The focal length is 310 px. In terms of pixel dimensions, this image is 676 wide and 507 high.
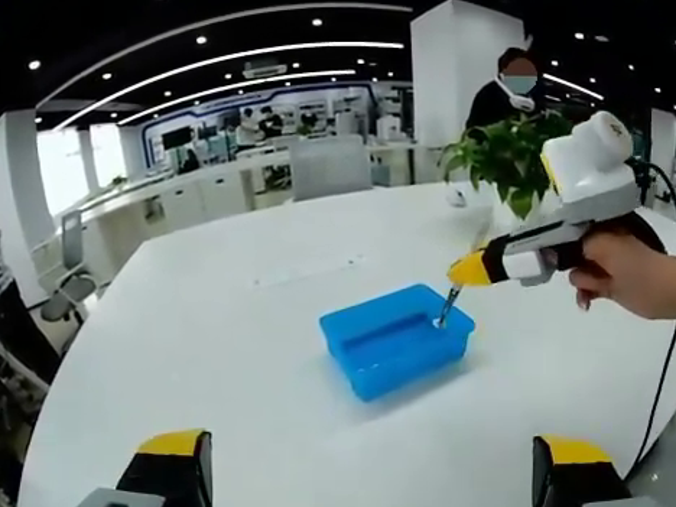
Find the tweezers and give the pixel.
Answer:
(448, 302)

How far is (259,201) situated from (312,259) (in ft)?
11.73

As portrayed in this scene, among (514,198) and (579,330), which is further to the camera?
(514,198)

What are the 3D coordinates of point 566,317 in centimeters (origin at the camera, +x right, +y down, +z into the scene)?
(37.0, 9.5, 38.7)

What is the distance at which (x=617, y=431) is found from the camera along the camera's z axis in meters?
0.19

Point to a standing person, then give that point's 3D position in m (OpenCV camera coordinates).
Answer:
(510, 87), at (0.842, -0.890, 1.220)

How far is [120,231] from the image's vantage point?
2.61 meters

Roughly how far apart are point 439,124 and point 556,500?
10.940ft

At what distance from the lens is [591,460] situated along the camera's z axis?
0.184 ft

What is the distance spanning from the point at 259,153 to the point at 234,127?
55.99 inches

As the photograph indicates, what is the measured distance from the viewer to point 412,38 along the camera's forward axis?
2868 mm

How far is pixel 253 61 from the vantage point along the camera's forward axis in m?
4.42

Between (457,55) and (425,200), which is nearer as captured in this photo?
(425,200)

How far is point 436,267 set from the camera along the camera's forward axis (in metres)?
0.58

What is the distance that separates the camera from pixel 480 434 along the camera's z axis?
9.86 inches

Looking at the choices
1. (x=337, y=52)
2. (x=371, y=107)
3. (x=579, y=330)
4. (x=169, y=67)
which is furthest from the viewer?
(x=371, y=107)

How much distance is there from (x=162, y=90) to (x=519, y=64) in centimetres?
568.8

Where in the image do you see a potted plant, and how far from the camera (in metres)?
(510, 152), 0.577 metres

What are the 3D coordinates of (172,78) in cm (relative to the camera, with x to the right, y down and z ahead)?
(-295.0, -309.1, 412.4)

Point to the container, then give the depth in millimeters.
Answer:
[393, 340], 403 millimeters

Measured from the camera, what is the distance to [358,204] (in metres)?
1.02
